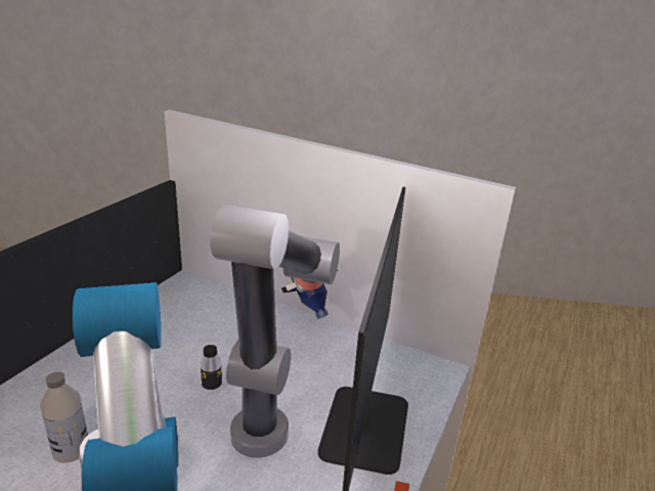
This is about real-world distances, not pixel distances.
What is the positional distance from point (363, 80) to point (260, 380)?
7.072 feet

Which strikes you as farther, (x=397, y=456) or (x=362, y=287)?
(x=362, y=287)

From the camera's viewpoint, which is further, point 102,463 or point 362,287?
point 362,287

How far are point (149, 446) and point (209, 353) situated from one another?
25.33 inches

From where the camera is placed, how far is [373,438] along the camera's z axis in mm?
1142

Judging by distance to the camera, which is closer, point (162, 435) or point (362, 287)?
point (162, 435)

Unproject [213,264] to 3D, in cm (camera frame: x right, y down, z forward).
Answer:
(-33.8, 5.7, 165.1)

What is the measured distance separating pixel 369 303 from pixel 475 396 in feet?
6.433

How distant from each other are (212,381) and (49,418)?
0.323 metres

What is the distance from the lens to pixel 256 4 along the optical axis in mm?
2724

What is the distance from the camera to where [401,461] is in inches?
43.43

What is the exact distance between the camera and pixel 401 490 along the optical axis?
1012 mm

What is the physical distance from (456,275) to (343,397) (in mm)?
390

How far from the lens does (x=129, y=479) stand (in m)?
0.548

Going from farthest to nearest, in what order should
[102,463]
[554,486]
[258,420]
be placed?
[554,486]
[258,420]
[102,463]

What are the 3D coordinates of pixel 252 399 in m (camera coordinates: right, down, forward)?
(-0.144, 0.296, 1.058)

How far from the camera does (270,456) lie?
1.104 metres

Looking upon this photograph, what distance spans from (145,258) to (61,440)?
60.8 centimetres

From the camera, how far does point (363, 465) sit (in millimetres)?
1079

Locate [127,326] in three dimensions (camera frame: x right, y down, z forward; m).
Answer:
(-0.218, 0.089, 0.612)

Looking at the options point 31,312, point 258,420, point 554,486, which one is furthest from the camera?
point 554,486

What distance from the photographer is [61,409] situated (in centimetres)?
102.0

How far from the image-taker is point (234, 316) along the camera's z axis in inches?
59.83
